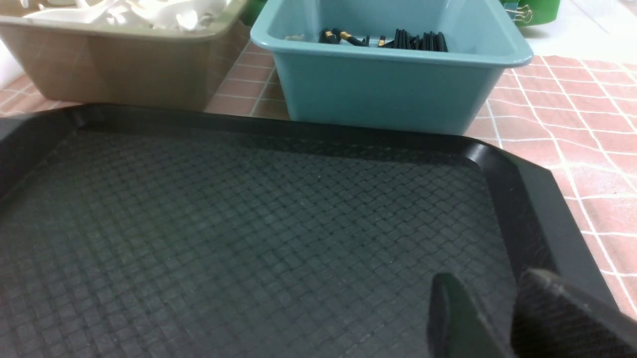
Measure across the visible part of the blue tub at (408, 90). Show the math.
True size ≈ 19.6 cm
Edge pixels: (276, 67), (515, 67)
Size in the image = 515 - 276 = 239 px
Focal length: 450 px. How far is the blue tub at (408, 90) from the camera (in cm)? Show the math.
Distance from the camera = focal length × true size / size in the image = 450 × 19.6 / 239 = 36.9 cm
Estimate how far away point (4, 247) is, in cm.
29.3
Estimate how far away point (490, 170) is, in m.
0.37
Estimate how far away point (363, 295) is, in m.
0.28
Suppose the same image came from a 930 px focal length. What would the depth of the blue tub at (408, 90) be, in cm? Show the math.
Distance from the camera = focal length × true size / size in the image = 930 × 19.6 / 239 = 76.3 cm
